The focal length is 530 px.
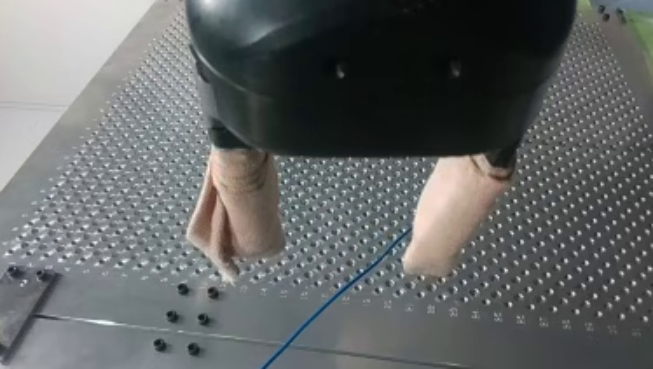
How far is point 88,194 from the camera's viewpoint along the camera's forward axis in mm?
607

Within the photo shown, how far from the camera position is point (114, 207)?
0.590 metres

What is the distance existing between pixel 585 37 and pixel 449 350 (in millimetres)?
627

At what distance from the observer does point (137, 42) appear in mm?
869

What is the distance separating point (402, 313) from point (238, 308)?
0.501 ft

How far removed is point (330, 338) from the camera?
0.467m

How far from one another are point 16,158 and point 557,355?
170.7 centimetres

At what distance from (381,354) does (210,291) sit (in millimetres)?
172

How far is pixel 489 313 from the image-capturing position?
48.5 cm

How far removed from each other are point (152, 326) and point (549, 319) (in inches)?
14.17

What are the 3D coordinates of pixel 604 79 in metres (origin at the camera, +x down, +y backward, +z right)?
(-0.149, -0.769, 0.396)

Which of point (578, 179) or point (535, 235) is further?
point (578, 179)

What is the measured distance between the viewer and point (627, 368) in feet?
1.461

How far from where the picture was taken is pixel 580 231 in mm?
558

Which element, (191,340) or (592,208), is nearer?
(191,340)

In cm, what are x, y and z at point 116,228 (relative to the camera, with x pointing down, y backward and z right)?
(4.7, -56.8, -22.6)

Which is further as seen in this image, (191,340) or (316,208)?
(316,208)

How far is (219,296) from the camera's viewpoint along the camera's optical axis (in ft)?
1.644

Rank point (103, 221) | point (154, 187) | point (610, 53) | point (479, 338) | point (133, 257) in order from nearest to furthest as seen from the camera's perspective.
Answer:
point (479, 338) → point (133, 257) → point (103, 221) → point (154, 187) → point (610, 53)

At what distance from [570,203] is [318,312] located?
0.311m

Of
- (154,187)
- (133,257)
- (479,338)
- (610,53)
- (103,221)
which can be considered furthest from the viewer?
(610,53)

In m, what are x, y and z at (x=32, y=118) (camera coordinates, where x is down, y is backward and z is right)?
(-0.227, -1.826, -1.008)

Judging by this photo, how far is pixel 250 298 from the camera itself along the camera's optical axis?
0.500m
